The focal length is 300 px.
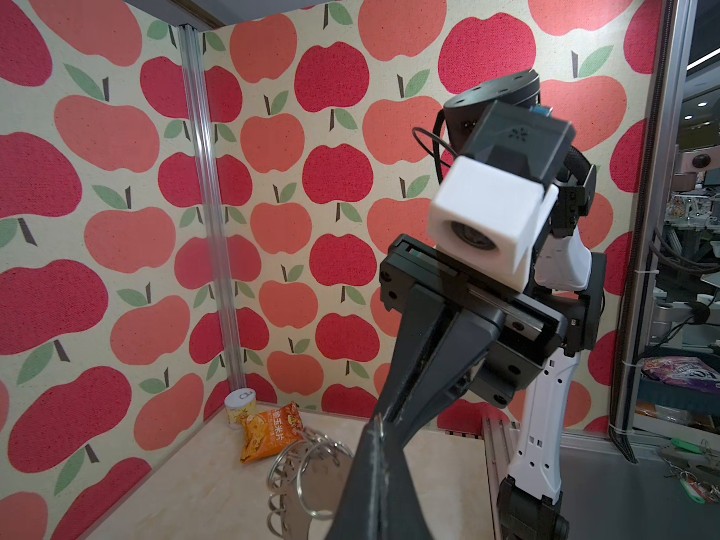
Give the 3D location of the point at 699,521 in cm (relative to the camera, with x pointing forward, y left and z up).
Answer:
(49.5, -58.7, -40.6)

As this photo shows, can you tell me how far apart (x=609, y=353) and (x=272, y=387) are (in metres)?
0.900

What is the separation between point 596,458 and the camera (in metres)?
0.630

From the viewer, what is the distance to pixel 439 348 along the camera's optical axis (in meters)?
0.144

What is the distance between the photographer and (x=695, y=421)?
64.1cm

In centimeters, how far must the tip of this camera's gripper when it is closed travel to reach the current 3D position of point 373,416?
4.8

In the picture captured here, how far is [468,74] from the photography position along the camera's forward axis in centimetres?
61.3

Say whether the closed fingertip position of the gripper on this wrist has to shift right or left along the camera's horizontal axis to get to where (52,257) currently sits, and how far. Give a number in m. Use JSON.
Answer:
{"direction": "left", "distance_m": 0.551}

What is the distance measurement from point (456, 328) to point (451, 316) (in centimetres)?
1.3

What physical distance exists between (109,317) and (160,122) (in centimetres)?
43.5

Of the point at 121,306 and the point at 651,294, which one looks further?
the point at 121,306

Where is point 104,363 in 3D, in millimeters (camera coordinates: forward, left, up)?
(649, 515, -177)

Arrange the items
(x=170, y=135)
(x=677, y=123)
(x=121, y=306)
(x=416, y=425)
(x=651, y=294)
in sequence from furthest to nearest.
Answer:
(x=170, y=135) > (x=121, y=306) > (x=651, y=294) > (x=677, y=123) > (x=416, y=425)

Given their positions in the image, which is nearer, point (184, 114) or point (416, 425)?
point (416, 425)

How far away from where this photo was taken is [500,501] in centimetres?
43.4

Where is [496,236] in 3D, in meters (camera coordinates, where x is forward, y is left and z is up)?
(0.095, -0.044, 0.010)

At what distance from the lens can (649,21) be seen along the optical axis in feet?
1.674

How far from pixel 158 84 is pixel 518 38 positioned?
0.811 metres

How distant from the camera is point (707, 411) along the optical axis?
610 millimetres

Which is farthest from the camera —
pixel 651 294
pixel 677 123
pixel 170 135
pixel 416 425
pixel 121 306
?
pixel 170 135

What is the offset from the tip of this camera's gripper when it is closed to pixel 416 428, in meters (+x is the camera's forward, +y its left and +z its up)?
(0.046, -0.021, -0.020)

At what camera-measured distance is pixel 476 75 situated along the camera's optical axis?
0.610 m

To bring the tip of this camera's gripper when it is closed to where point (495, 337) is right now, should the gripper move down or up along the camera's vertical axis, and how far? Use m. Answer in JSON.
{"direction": "up", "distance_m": 0.019}

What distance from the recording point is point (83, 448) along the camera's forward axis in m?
0.616

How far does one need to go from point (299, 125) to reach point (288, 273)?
1.189 feet

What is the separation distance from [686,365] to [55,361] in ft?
4.268
